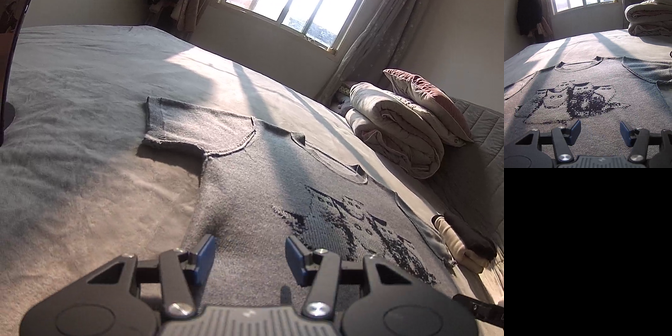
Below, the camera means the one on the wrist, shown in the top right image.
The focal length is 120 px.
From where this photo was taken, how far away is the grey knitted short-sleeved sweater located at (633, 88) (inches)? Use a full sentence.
The distance between the lens and the grey knitted short-sleeved sweater located at (633, 88) is 10.6 in.
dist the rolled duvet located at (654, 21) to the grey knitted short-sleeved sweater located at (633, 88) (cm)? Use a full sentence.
As the crow flies, the rolled duvet located at (654, 21) to the grey knitted short-sleeved sweater located at (633, 88) is 80.9 cm.
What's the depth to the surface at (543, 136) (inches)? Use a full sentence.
In camera coordinates, the surface at (543, 136) has a depth of 3.1 in.
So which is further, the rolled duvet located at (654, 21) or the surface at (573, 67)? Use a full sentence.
Looking at the rolled duvet located at (654, 21) and the surface at (573, 67), the one further back is the rolled duvet located at (654, 21).
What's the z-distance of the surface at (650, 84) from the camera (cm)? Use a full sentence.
From where the picture was taken, the surface at (650, 84) is about 27.0 cm away.
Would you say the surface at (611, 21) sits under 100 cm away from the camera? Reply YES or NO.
NO
